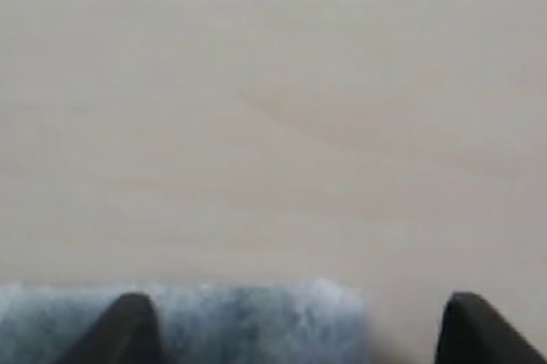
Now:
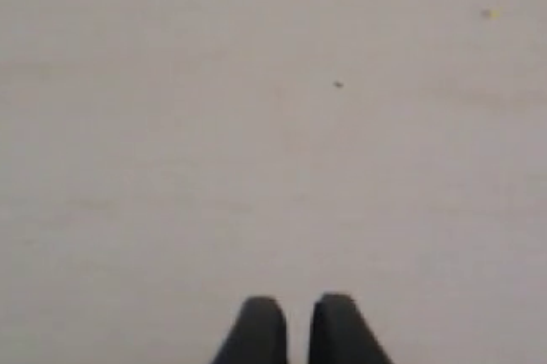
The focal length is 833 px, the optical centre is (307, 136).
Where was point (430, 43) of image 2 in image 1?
out of view
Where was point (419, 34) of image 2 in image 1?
out of view
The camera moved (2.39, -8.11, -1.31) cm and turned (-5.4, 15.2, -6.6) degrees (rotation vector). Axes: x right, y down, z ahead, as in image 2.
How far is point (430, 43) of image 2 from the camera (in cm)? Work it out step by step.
Match in image 1: out of view, so can't triangulate
Depth: about 17.7 cm
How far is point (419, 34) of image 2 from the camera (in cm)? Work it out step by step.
Match in image 1: out of view, so can't triangulate
Depth: about 17.6 cm
